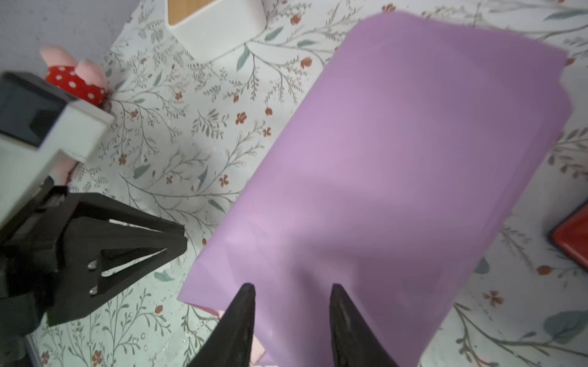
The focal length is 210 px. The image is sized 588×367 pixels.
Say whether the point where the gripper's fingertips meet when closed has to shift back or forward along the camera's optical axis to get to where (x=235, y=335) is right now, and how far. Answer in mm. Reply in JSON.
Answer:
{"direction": "back", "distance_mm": 28}

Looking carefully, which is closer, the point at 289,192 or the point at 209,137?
the point at 289,192

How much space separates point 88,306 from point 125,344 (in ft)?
0.459

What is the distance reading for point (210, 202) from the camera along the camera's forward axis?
9.79 inches

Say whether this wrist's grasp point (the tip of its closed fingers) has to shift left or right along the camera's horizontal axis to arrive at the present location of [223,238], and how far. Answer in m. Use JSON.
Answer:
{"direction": "left", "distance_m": 0.048}

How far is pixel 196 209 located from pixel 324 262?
0.190 meters

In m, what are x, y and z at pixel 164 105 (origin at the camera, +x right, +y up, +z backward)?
(-0.201, 0.108, -0.324)

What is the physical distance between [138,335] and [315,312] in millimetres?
238

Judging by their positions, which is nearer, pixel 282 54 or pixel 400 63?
pixel 400 63

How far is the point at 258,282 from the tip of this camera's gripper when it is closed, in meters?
0.041

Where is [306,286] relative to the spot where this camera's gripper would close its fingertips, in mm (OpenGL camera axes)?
(8, -8, -25)

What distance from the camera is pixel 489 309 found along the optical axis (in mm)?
149

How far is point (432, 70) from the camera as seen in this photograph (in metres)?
0.126

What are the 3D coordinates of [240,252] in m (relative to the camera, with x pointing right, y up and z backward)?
(-0.034, -0.045, -0.137)

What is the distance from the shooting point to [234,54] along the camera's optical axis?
0.305 meters

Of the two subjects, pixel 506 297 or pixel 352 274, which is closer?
pixel 352 274

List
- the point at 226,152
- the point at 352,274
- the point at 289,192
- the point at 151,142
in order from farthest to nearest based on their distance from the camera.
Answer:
the point at 151,142 > the point at 226,152 > the point at 289,192 > the point at 352,274

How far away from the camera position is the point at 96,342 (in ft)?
0.808

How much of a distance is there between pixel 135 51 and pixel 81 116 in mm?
381

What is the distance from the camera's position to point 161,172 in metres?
0.287

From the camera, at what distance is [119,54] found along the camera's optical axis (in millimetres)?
410

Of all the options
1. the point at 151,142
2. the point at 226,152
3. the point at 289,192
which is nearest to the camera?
the point at 289,192

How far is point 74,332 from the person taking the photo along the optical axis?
0.261 meters

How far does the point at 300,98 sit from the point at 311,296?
0.202 m

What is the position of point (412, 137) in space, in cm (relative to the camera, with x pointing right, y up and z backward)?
(7.2, 2.3, -12.2)

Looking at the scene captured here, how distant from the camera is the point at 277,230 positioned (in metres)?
0.132
